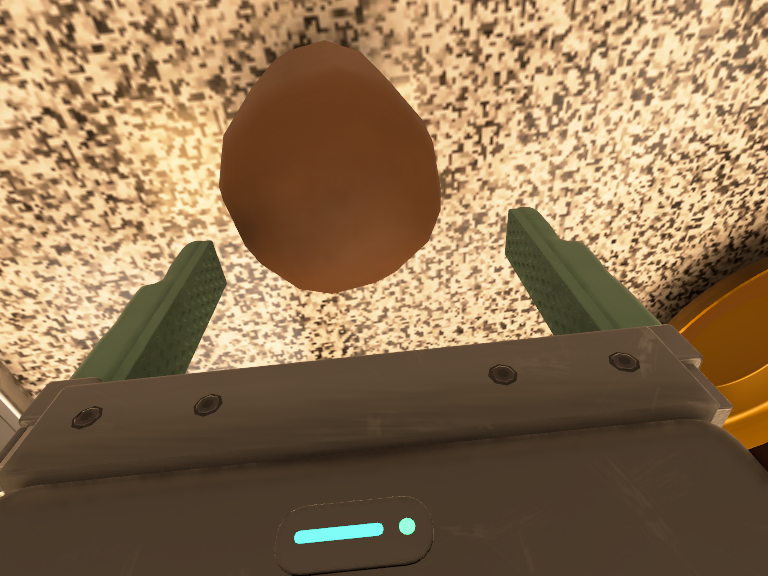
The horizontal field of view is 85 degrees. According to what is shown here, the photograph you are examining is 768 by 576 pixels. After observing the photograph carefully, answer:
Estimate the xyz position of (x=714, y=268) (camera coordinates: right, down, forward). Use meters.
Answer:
(0.343, -0.020, 0.437)

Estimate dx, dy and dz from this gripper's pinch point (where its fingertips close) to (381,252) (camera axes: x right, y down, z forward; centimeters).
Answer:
(0.7, 0.2, -0.4)

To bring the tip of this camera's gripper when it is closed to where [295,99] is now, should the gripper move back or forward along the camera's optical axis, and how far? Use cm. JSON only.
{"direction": "back", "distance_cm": 2.2}

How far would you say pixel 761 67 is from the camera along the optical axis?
32.2 centimetres

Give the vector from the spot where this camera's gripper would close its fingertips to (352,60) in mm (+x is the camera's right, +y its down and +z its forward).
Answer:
(-5, -82, 19)

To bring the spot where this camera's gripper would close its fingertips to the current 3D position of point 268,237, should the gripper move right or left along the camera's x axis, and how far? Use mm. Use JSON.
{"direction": "left", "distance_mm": 33}

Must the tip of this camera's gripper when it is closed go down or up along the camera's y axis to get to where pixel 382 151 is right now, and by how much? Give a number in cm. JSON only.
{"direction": "up", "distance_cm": 3.0}

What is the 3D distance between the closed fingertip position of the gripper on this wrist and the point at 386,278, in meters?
0.218

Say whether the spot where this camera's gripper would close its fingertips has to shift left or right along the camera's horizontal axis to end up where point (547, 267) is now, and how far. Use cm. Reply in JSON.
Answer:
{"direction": "right", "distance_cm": 5.7}

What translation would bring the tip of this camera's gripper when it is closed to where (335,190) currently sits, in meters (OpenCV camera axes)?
(-0.008, -0.017, -0.023)

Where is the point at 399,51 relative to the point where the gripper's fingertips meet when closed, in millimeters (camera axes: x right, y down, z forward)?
(18, -141, 116)

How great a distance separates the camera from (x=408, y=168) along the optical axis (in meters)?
0.149

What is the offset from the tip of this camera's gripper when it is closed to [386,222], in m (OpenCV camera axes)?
(0.009, -0.008, -0.012)

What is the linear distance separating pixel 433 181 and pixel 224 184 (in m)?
0.077

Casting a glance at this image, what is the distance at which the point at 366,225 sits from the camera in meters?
0.148

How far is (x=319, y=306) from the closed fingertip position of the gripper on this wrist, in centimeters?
23.2

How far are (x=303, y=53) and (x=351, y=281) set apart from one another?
0.120m

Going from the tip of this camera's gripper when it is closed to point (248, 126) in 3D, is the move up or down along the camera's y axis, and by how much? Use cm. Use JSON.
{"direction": "up", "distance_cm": 4.1}

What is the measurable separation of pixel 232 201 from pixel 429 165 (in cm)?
7.3

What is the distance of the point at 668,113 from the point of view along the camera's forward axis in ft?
1.090
